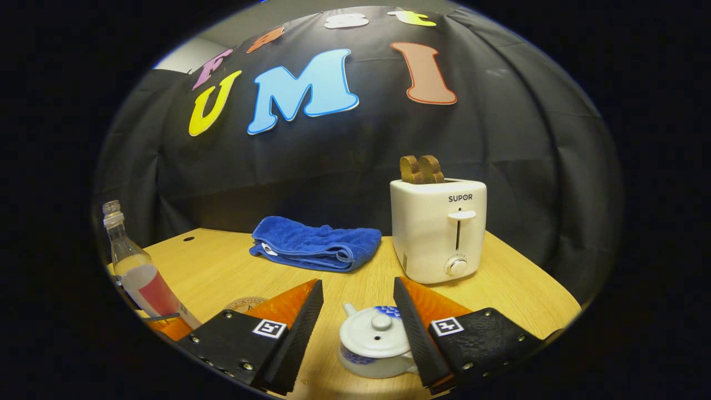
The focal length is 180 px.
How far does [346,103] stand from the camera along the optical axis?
0.383m

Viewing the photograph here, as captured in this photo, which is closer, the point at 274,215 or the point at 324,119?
the point at 324,119

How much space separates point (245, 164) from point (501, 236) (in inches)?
31.62

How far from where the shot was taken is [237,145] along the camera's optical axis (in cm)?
44.6

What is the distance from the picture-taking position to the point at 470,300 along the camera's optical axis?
0.547ft

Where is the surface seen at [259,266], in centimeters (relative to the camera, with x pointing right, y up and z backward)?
(-19.9, -14.5, -30.5)

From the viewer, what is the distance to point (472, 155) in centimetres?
38.9

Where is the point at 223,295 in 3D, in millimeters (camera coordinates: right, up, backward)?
(-217, -169, -191)

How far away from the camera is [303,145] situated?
1.407 feet

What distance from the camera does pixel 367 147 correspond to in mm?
418

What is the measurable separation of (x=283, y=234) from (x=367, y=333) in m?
0.393

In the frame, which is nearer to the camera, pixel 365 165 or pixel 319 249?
pixel 319 249

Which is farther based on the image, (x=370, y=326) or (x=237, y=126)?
(x=237, y=126)

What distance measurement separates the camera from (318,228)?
46.0 centimetres

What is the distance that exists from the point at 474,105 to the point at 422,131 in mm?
222

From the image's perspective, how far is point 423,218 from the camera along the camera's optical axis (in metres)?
0.201

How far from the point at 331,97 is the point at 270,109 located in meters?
0.191
